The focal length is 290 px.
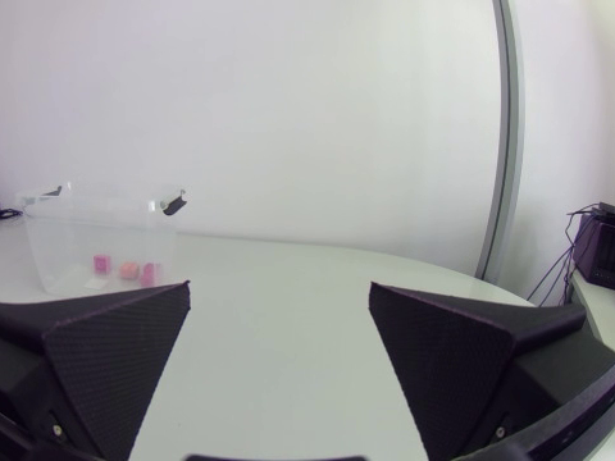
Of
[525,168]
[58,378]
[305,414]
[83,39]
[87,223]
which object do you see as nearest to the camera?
[58,378]

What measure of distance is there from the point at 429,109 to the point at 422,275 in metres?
0.481

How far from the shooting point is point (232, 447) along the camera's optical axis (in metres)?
0.204

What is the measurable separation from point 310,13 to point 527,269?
124.8 cm

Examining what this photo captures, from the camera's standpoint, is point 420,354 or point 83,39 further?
point 83,39

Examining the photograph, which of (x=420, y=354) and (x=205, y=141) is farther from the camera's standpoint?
(x=205, y=141)

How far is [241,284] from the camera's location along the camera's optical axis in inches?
20.74

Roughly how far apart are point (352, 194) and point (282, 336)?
512 millimetres

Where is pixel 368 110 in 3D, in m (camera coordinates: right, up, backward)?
(0.173, 0.327, -0.745)

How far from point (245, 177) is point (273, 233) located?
0.176 m

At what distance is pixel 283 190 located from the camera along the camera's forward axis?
0.786 m

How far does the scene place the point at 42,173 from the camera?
683mm

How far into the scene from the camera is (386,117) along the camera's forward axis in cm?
75.4

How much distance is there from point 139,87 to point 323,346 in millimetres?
806

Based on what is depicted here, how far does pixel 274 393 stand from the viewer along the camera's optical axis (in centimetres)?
28.4

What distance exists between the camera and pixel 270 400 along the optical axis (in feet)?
0.897

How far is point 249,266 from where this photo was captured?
2.020 ft

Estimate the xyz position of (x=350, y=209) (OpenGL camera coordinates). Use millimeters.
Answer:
(122, 59, -819)

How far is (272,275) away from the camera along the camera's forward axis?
1.911 ft

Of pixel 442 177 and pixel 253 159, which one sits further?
pixel 442 177

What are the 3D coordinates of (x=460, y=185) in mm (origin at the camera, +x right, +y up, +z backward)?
(490, 138, -831)

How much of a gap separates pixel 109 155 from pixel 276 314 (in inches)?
27.31

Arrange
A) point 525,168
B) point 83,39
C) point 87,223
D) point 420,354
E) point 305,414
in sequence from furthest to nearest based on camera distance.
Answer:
point 525,168, point 83,39, point 87,223, point 305,414, point 420,354
